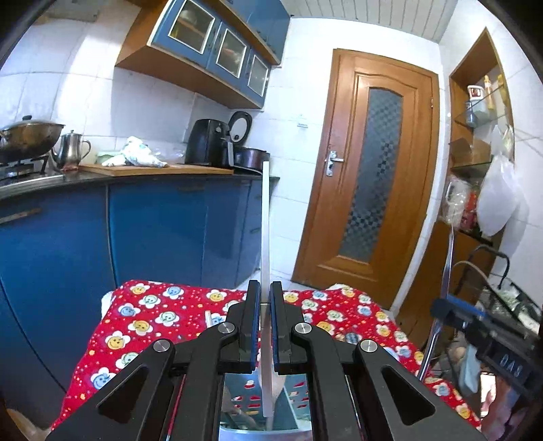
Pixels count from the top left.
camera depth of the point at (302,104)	1334 millimetres
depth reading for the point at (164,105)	960 millimetres
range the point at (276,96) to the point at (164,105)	856 millimetres
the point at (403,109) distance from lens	1054 millimetres
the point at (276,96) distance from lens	1384 millimetres
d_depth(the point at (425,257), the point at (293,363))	1041 millimetres
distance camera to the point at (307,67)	1231 millimetres
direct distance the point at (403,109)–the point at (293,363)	1650 millimetres
